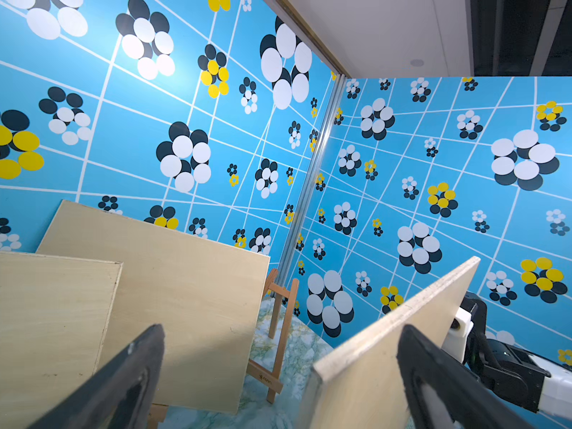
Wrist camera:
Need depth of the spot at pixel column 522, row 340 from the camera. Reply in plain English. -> The camera sees the spot at pixel column 522, row 340 at a depth of 25.8 in.
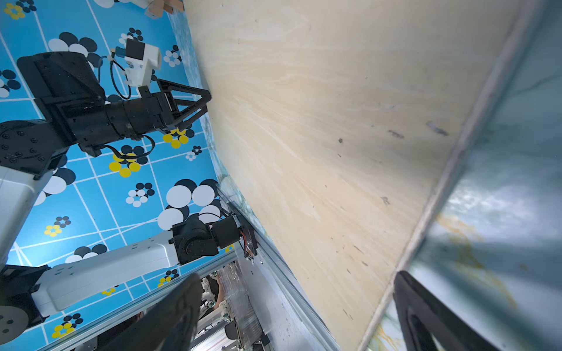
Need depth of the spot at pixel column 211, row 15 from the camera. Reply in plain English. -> The camera sees the spot at pixel column 211, row 15 at a depth of 9.8 in.
